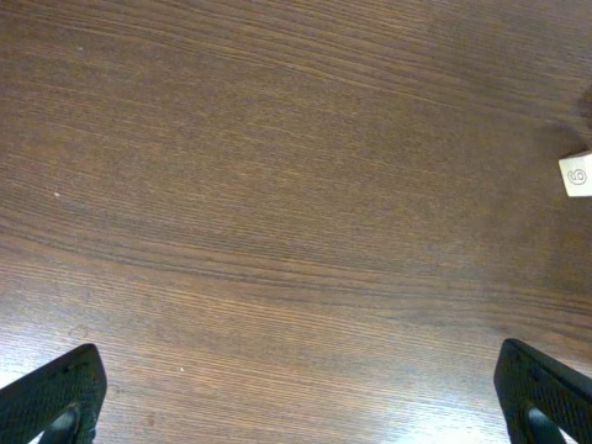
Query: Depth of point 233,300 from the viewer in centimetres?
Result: around 30.4 cm
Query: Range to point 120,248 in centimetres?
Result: around 30.0 cm
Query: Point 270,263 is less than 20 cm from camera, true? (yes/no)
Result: no
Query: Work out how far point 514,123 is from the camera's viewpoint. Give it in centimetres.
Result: around 31.2 cm
